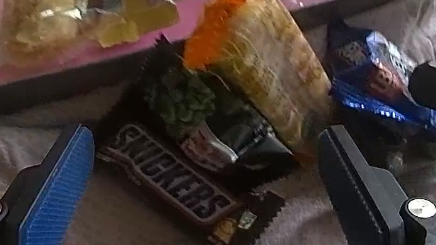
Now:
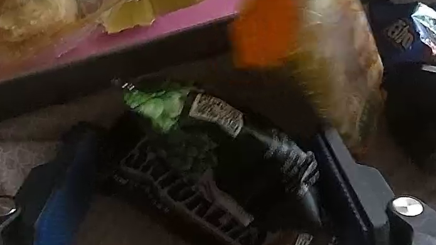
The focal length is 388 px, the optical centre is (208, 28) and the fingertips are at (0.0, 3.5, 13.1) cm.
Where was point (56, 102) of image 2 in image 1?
[59, 98]
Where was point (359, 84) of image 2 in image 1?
[299, 95]
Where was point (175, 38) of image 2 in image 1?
[152, 52]
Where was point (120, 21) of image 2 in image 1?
[111, 38]
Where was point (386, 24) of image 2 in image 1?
[341, 45]
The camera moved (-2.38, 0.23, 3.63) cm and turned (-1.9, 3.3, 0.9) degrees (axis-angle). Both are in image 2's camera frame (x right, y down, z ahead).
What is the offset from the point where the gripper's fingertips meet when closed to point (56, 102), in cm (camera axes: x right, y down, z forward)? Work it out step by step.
Match in image 1: (59, 98)
Lens distortion: too large to triangulate
Depth by eye ≈ 11.8 cm
Right of the camera ≈ -5.0 cm
Down from the camera ≈ 2.4 cm
Offset = (right, down, depth) − fingertips = (-5.0, 2.4, 11.8) − (0.0, 3.5, 13.1) = (-5.0, -1.1, -1.3) cm
Between the fingers? maybe
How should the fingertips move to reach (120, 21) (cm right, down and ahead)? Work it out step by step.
Match in image 1: (111, 38)
Lens distortion: small
With the camera's turn undone = (111, 38) rotated by (1.9, -3.3, -0.9) degrees = (87, 27)
Shift in x = 87 − 120 = -33 px
Pixels from centre = 87 − 208 = -121 px
Depth = (focal length × move right − pixels from centre × move ahead) / shift = (388 × (-2.38) − (-121) × 3.63) / (-33) = (-923.44 − (-439.23)) / (-33) = -484.21 / (-33) = 14.7 cm
Right of the camera = (x − centre x) × depth / focal length = (120 − 208) × 14.7 / 388 = -3.3 cm
Down from the camera = (y − centre y) × depth / focal length = (21 − 28) × 14.7 / 388 = -0.3 cm
Offset = (right, down, depth) − fingertips = (-3.3, -0.3, 14.7) − (0.0, 3.5, 13.1) = (-3.3, -3.8, 1.6) cm
Between the fingers? no
